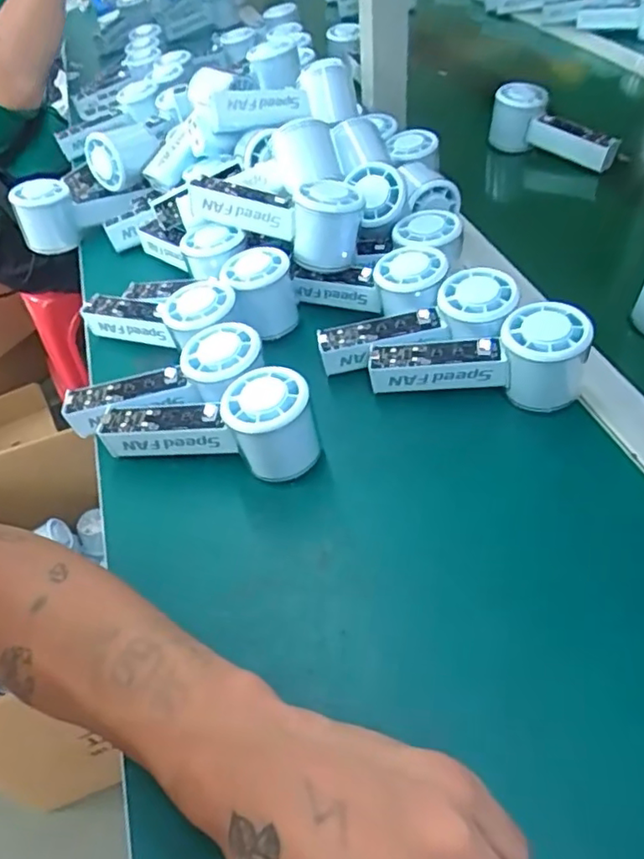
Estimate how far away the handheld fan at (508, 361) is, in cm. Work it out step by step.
Edge pixels: (371, 350), (583, 374)
Actual span ≈ 15.3 cm
Span in the image = √((583 − 371)² + (374 − 350)²) = 213 px
Focal length ≈ 600 px
Depth = focal length × actual span ÷ span in the image = 600 × 15.3 ÷ 213 = 43.1 cm
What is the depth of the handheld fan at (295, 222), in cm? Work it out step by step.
Edge pixels: (191, 211), (363, 213)
Actual span ≈ 14.6 cm
Span in the image = √((363 − 191)² + (213 − 211)²) = 172 px
Depth = focal length × actual span ÷ span in the image = 600 × 14.6 ÷ 172 = 50.9 cm
